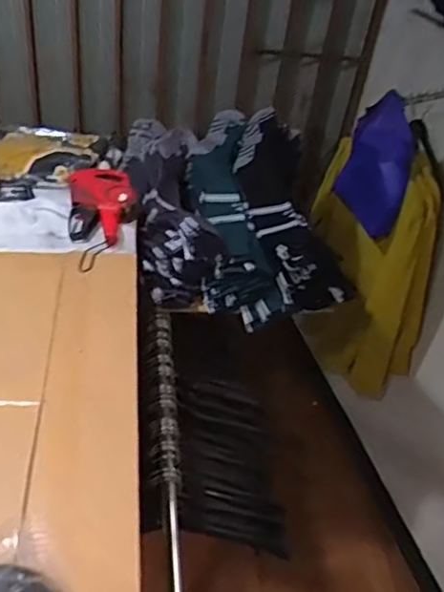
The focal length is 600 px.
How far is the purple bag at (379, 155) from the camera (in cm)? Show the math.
Edges: (403, 98), (356, 220)
Physical span parallel to the image plane ≈ 31.6 cm
Apparent span = √((403 - 356)² + (220 - 98)²) = 131 px
Distance = focal length · physical span / apparent span = 600 · 31.6 / 131 = 144.7 cm
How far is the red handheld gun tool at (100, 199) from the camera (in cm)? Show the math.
Edges: (108, 169), (108, 247)
Physical span parallel to the image plane ≈ 14.8 cm
Apparent span = 247 - 169 = 78 px
Distance = focal length · physical span / apparent span = 600 · 14.8 / 78 = 113.8 cm
